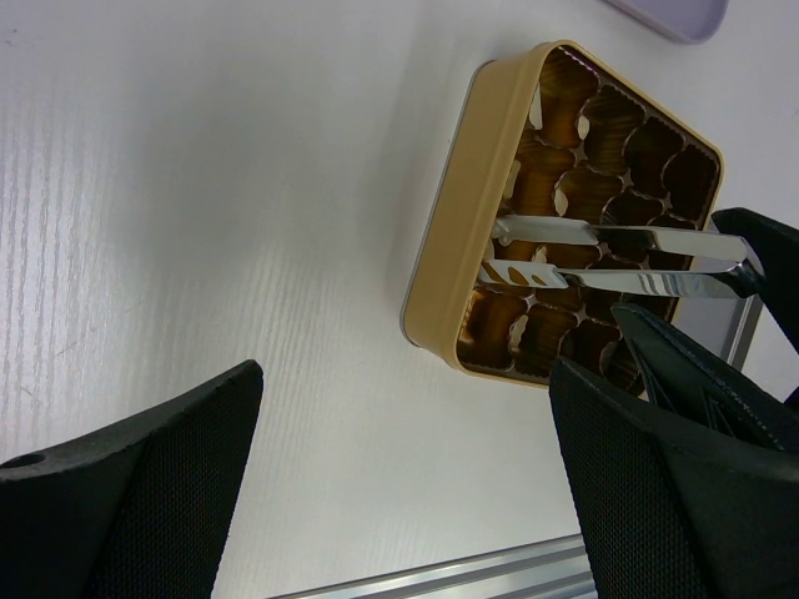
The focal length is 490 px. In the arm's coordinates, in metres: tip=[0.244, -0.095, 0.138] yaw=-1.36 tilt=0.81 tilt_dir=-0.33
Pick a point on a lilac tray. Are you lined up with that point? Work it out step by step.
Lilac tray: at (689, 21)
Where the gripper would land if lowered straight down: (285, 291)
Gap right in the image ≈ 0.305 m
Gap up in the image ≈ 0.176 m
Image right, in the arm's axes = (cos(yaw), sin(yaw)) = (cos(-1.36), sin(-1.36)) = (0.209, -0.978)
Image up, in the arm's axes = (-sin(yaw), cos(yaw)) = (0.978, 0.209)
Move = gap right · image right + gap up · image up = 0.305 · (0.209, -0.978) + 0.176 · (0.978, 0.209) = (0.236, -0.262) m
Goal = tip + move = (0.244, -0.095) + (0.236, -0.262) = (0.480, -0.357) m
Length of the move = √(0.236² + (-0.262)²) = 0.353 m
Lined up (within 0.02 m)? 0.353 ≥ 0.02, so no
